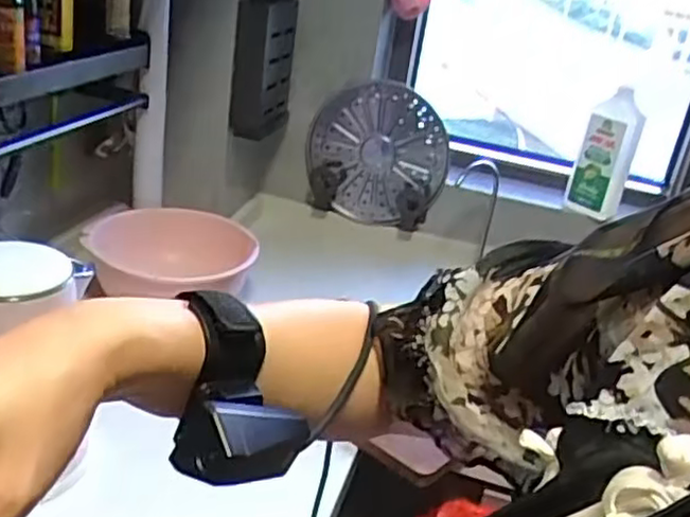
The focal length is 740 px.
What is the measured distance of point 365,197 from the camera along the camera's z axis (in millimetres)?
1311

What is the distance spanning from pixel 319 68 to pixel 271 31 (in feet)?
0.618

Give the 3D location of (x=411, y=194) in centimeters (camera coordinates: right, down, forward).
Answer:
(11.8, -11.3, 130.5)

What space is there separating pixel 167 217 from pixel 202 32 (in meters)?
0.278

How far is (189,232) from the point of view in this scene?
1099 millimetres

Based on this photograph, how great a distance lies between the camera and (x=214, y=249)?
111.8 cm

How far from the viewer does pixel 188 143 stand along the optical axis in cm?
118.5

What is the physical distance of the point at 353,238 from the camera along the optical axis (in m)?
1.321

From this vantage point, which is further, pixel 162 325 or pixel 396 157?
pixel 396 157

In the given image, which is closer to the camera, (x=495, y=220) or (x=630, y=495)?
(x=630, y=495)

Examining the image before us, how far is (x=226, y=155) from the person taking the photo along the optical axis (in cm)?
120.7

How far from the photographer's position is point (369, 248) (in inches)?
52.61

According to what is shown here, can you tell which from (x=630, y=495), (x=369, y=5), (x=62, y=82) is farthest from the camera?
(x=369, y=5)

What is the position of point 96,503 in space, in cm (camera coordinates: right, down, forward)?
(-25.7, 25.4, 76.5)

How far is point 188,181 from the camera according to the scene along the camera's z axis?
49.06 inches

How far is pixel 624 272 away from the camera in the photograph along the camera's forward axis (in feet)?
0.963

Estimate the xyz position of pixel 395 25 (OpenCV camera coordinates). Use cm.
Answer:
(8.3, -38.0, 120.5)

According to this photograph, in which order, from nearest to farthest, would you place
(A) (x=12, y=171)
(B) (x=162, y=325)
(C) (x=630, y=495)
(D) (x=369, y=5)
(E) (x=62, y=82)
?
(C) (x=630, y=495) → (B) (x=162, y=325) → (E) (x=62, y=82) → (A) (x=12, y=171) → (D) (x=369, y=5)

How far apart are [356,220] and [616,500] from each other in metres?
1.105

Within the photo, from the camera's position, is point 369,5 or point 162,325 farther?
point 369,5

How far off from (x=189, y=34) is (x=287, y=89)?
188mm

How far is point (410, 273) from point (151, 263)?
0.469m

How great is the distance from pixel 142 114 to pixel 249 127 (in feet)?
0.573
